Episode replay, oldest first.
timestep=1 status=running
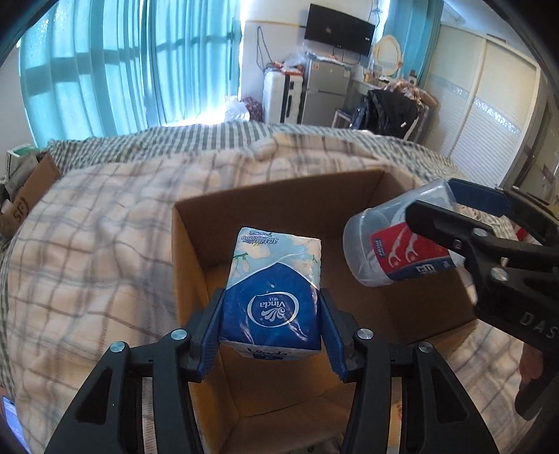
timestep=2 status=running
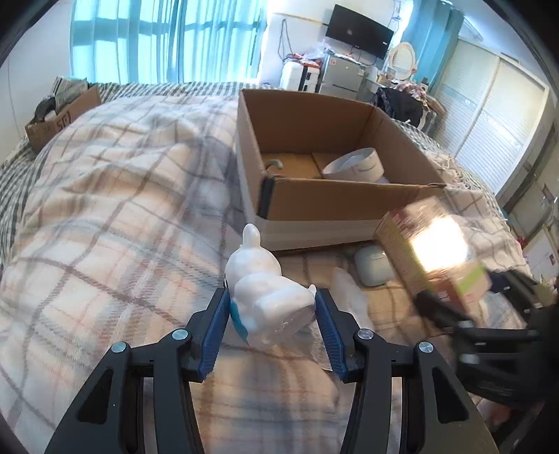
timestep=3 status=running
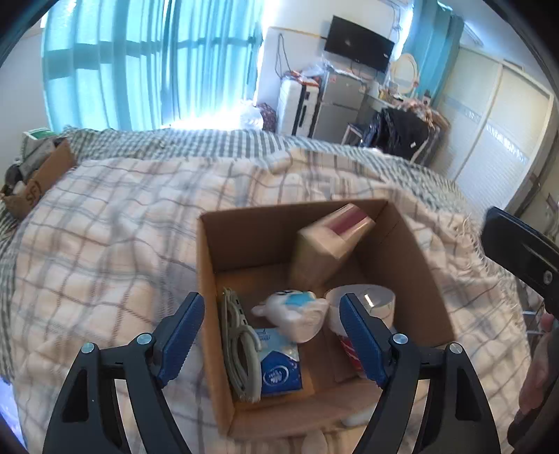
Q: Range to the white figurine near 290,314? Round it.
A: 18 centimeters
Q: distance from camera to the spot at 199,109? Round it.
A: 189 centimeters
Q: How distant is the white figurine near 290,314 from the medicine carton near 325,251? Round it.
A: 6 centimeters
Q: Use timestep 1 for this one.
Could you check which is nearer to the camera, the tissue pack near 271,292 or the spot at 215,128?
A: the tissue pack near 271,292
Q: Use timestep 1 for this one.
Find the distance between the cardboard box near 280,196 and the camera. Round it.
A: 19 centimeters
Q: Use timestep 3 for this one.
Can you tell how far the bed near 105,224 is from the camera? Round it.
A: 24 centimeters
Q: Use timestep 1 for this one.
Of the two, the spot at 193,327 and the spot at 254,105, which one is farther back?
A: the spot at 254,105
